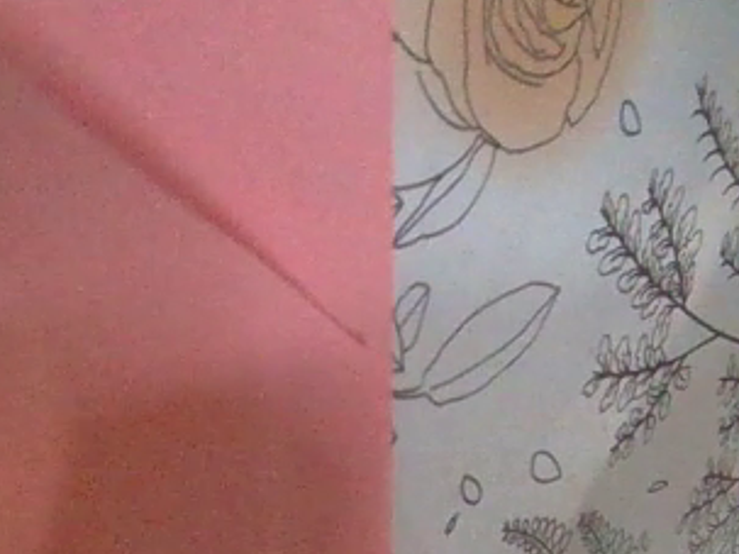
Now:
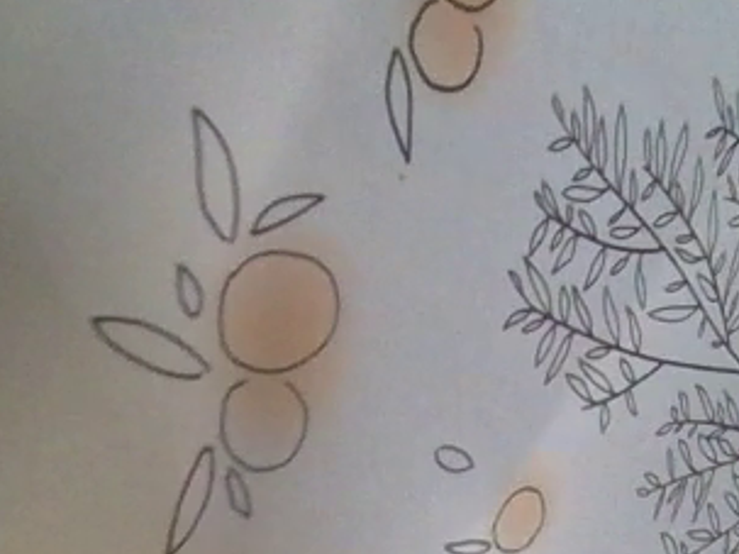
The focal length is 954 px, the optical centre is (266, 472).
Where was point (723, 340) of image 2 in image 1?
out of view
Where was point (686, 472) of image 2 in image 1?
out of view
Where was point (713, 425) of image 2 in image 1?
out of view
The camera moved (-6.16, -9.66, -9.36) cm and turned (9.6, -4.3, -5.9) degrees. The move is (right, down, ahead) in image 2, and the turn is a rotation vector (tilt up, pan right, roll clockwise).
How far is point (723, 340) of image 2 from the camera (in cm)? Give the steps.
Same point in image 1: out of view, so can't triangulate
Depth by eye ≈ 12.5 cm
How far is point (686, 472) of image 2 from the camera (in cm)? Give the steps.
Same point in image 1: out of view, so can't triangulate
Depth by eye ≈ 12.8 cm
